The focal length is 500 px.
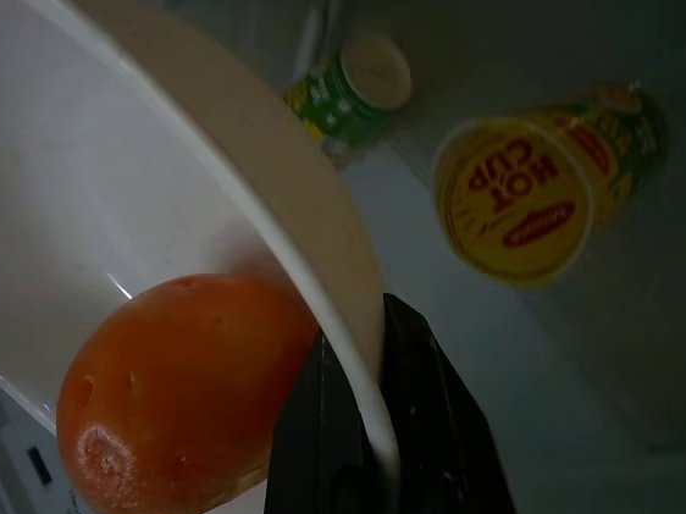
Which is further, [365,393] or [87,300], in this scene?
[87,300]

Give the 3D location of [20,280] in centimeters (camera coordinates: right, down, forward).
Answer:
(-11.2, 0.8, 17.0)

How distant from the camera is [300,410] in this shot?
69 mm

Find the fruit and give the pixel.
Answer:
[180,399]

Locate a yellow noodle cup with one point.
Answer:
(529, 193)

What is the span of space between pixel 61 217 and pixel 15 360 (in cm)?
5.4

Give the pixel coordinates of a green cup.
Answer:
(350, 89)

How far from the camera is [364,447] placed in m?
0.065

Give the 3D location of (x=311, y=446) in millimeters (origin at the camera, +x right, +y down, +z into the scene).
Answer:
(-4, 24, 64)

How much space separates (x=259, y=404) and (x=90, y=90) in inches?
3.38

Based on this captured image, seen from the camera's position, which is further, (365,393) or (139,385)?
(139,385)

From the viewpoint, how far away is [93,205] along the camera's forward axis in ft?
0.513

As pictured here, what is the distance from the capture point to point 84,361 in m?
0.105

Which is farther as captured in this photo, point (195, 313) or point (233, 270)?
point (233, 270)

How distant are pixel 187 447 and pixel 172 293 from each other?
3.3cm

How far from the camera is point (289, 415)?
0.227ft

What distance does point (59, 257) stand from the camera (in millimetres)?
170

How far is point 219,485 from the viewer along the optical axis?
10.1 centimetres

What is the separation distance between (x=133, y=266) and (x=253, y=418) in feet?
0.287

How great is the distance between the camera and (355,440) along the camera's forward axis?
6.4cm
